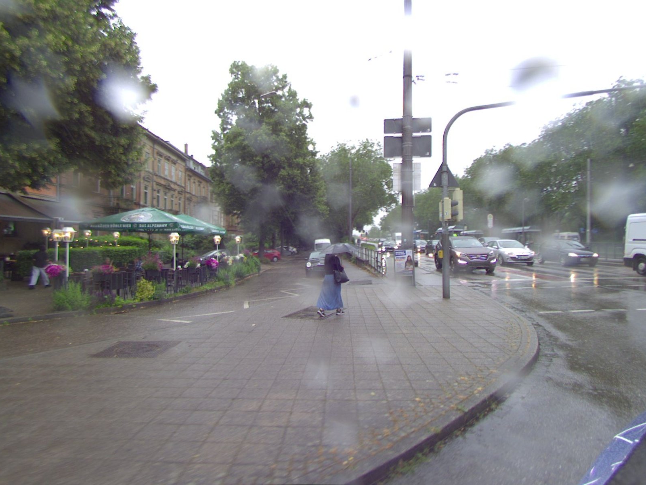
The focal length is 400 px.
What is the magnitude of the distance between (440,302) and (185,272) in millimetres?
9989

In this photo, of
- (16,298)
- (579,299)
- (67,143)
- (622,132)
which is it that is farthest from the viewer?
(622,132)

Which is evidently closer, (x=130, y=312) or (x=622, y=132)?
(x=130, y=312)

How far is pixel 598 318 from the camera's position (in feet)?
26.7

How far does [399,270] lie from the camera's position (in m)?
14.3

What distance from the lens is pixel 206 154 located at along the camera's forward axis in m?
37.5

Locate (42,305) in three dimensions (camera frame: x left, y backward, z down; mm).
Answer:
(7889, -10989, 1703)

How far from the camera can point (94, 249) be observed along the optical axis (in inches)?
759

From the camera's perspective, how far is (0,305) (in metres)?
10.7

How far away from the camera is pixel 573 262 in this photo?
72.1 feet

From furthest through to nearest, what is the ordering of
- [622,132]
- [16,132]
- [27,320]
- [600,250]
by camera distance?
1. [622,132]
2. [600,250]
3. [16,132]
4. [27,320]

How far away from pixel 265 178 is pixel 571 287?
2851cm

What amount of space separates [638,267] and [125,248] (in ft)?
81.6

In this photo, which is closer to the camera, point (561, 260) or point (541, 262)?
point (561, 260)

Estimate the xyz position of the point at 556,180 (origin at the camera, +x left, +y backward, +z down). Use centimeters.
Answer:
(-3910, -6872, -1005)

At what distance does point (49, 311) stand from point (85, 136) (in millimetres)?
6436

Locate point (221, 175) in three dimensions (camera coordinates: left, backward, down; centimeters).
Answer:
(1005, -3909, -634)

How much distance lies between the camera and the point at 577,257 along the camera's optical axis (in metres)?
21.7

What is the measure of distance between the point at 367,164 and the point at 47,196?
4935cm

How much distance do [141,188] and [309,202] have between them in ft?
57.9

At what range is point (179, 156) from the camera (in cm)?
5109

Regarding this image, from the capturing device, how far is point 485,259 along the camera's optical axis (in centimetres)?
1843

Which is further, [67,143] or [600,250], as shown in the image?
[600,250]
